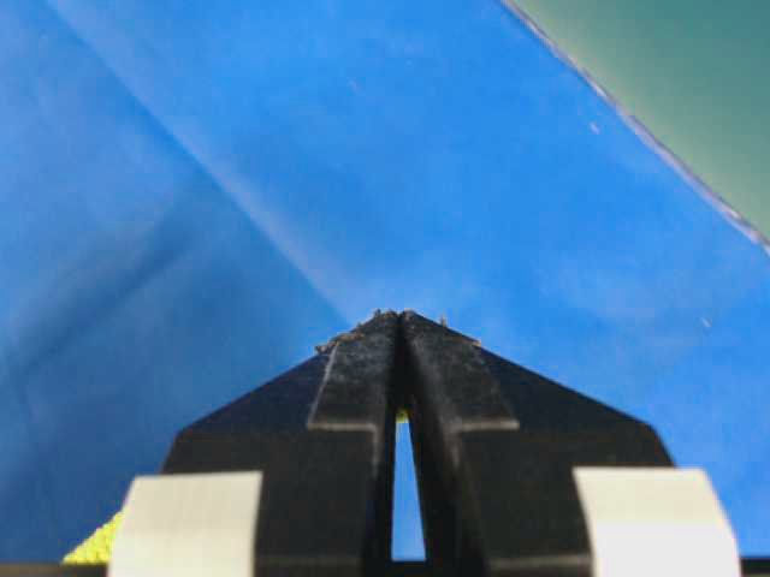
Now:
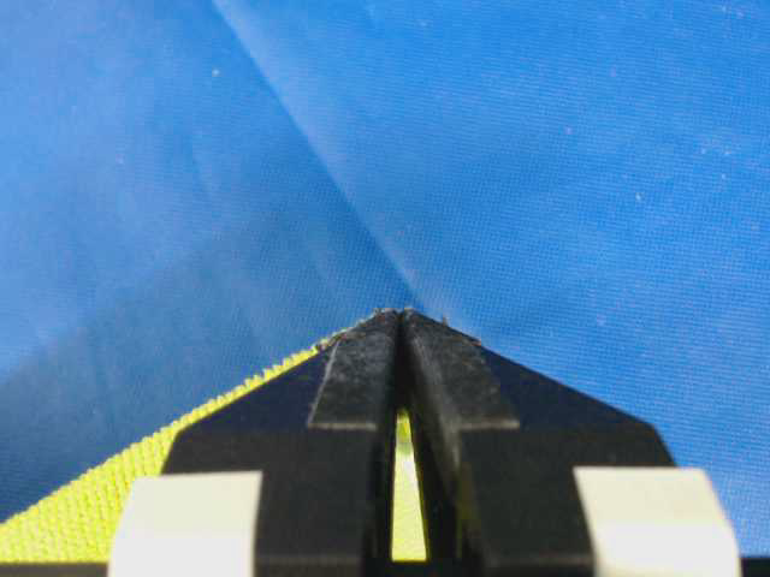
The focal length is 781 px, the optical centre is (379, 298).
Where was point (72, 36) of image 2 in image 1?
out of view
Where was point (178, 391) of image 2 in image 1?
[30, 251]
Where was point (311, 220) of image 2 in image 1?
[116, 117]
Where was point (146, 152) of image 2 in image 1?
out of view
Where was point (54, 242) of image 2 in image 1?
out of view
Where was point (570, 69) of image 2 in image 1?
out of view
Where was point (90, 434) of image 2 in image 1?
out of view
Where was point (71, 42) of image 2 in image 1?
out of view
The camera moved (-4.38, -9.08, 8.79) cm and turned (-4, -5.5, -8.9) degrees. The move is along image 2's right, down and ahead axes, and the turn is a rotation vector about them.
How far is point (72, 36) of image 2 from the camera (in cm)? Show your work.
Match in image 1: out of view, so can't triangulate
Depth by eye ~ 25.8 cm
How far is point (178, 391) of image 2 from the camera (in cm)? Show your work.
Match in image 1: (30, 251)
Lens distortion: small
With the camera's turn undone = (30, 251) rotated by (4, 5.5, 8.9) degrees = (129, 152)
Parallax in y = 152 - 391 = -239 px
Pixels from centre = 152 - 298 = -146 px
Depth = (focal length * move down - pixels from centre * move ahead) / parallax = (781 * (-9.08) - (-146) * 8.79) / (-239) = (-7091.48 - (-1283.34)) / (-239) = -5808.14 / (-239) = 24.3 cm
